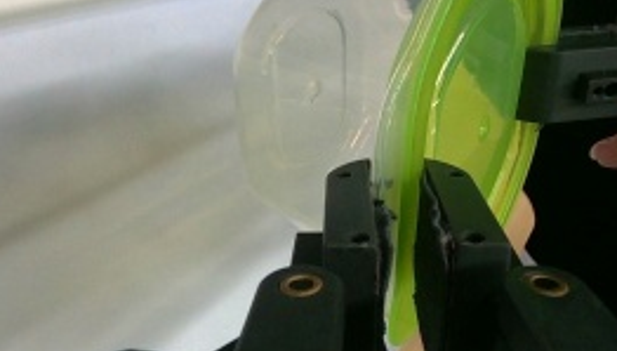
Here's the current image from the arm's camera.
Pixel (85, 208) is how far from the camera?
20.9 cm.

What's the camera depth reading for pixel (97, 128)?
22.7 cm.

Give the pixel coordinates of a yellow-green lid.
(472, 83)

